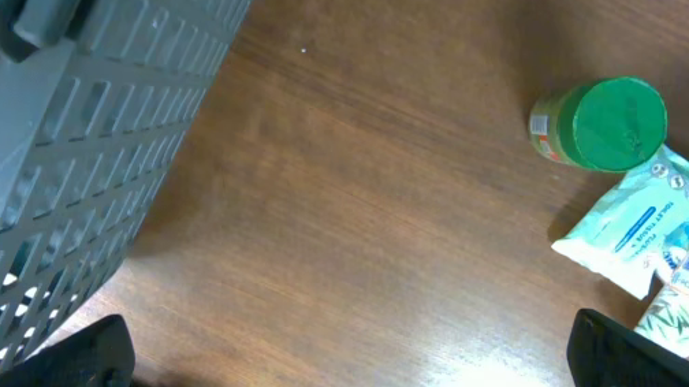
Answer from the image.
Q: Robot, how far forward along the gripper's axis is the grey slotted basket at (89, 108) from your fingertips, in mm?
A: 99 mm
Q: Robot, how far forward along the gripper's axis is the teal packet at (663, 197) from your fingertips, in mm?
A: 235 mm
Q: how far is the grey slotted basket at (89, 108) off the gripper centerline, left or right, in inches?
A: left by 4.1 in
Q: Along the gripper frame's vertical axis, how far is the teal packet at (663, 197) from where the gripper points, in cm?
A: down by 9.2 cm
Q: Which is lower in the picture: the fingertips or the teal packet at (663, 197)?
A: the fingertips
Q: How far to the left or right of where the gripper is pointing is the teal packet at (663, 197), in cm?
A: right by 24.4 cm
